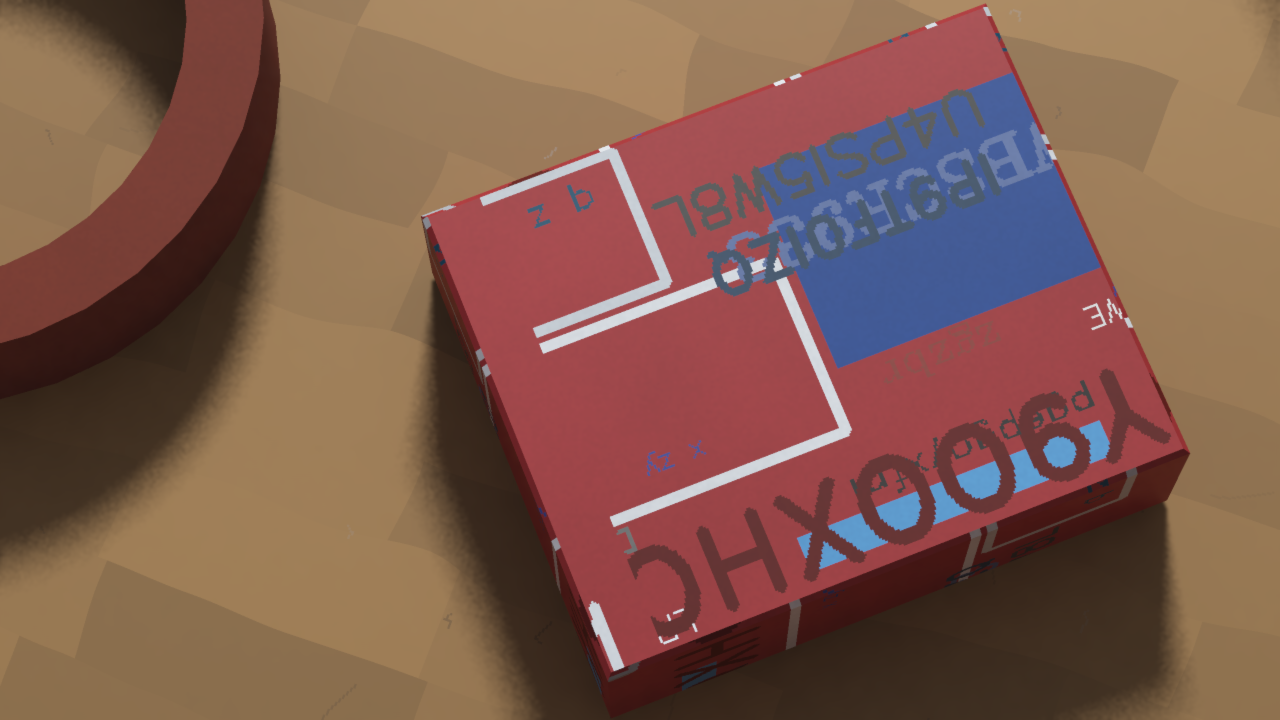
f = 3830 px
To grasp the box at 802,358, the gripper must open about 9 centimetres.
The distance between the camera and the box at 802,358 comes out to 52 centimetres.
